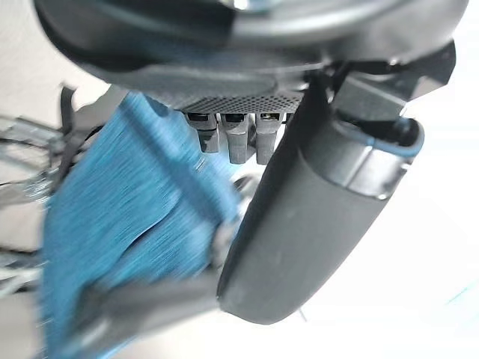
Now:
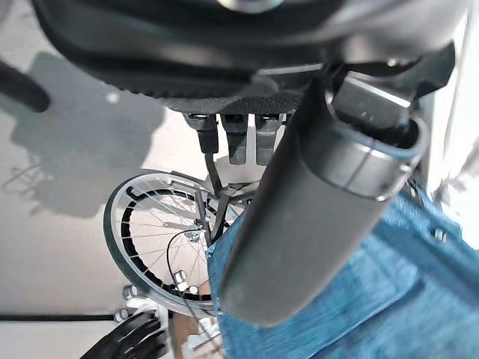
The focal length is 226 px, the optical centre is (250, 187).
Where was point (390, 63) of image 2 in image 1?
on the gripper
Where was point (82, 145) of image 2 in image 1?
out of view
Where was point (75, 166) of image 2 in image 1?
out of view
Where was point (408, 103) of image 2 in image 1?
on the gripper
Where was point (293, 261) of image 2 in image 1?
on the gripper
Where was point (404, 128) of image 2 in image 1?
on the gripper
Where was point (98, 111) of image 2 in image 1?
out of view
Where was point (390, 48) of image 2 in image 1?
on the gripper
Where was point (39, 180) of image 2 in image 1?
out of view
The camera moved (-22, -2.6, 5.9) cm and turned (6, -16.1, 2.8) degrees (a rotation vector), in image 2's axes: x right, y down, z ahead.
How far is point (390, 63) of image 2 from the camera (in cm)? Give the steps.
In image 1: it moves with the camera, so can't triangulate
Depth ≈ 4.8 cm
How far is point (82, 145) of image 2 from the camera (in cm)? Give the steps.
In image 1: out of view, so can't triangulate
Depth ≈ 63.1 cm
